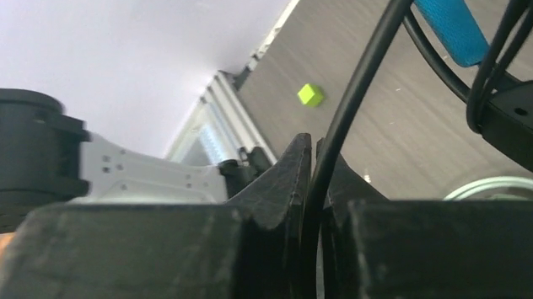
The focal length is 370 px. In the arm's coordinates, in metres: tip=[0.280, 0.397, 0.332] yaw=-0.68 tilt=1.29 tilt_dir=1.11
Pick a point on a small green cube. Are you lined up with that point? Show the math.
Small green cube: pixel (309, 94)
Where the gripper would land, going straight down: (495, 196)
Offset right in the image: about -0.235 m
Offset up in the image: about 0.162 m
Image right, in the arm's axes = (cos(yaw), sin(yaw)) = (cos(-0.68), sin(-0.68)) = (0.778, -0.629)
Image up, in the arm's axes = (-sin(yaw), cos(yaw)) = (0.629, 0.778)
Move = offset right * image right + offset up * image up = -0.235 * (0.778, -0.629) + 0.162 * (0.629, 0.778) = (-0.081, 0.274) m
New position = tip + move = (0.280, 0.397) + (-0.081, 0.274) = (0.199, 0.671) m
Length of the move = sqrt((-0.081)^2 + 0.274^2) = 0.286 m
Lined up (within 0.02 m)? 0.286 >= 0.02, so no
